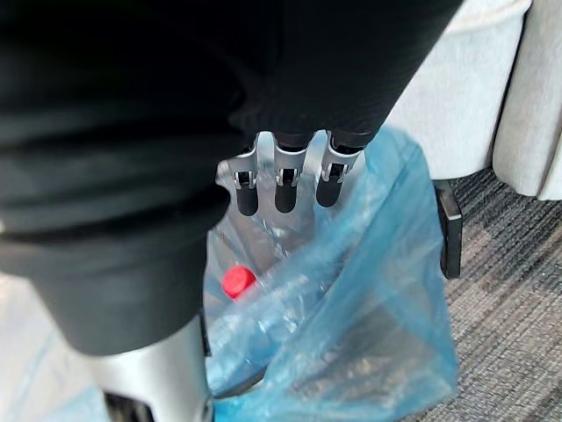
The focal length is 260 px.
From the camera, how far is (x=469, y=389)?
30.7 centimetres

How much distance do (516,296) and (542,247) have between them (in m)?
0.083

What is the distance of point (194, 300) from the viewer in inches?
2.76

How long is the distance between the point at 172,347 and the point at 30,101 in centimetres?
5.9

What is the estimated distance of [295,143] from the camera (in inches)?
4.57

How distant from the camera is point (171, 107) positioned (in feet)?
0.154

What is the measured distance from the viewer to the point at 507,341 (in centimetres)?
31.8

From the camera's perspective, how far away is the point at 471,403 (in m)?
0.299

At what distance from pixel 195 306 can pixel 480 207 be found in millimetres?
497

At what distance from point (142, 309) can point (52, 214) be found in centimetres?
2.6

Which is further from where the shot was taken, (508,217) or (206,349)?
(508,217)

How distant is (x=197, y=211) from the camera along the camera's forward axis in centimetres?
5.9

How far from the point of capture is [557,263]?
1.113 feet

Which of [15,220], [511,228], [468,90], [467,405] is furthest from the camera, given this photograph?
[511,228]

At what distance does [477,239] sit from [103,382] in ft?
1.578

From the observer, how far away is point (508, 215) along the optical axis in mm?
397

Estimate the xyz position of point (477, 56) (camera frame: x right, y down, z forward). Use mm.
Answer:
(148, -119, 189)

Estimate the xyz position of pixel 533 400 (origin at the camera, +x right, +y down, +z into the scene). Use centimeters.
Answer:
(28.7, 19.7, 28.1)

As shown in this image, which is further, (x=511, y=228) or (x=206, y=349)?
(x=511, y=228)

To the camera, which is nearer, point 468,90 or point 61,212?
point 61,212

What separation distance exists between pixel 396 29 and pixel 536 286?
1.453 feet

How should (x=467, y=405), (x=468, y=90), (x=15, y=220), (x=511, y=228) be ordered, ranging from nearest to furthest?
(x=15, y=220) < (x=468, y=90) < (x=467, y=405) < (x=511, y=228)

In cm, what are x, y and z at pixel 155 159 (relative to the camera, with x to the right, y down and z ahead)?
(-2.2, -1.1, 4.9)
